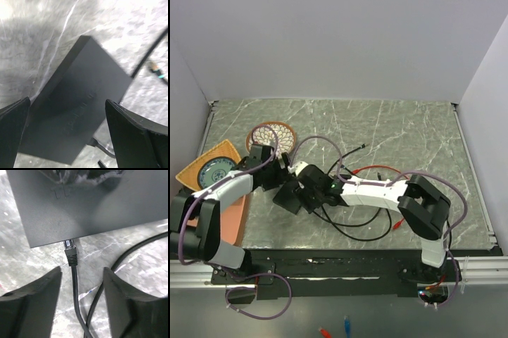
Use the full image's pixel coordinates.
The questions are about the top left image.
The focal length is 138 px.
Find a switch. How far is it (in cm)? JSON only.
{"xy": [76, 101], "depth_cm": 17.0}
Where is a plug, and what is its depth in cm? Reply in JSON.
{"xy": [95, 143], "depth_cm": 22.6}
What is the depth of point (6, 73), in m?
0.15
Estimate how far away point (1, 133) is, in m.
0.09
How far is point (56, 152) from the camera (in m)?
0.18
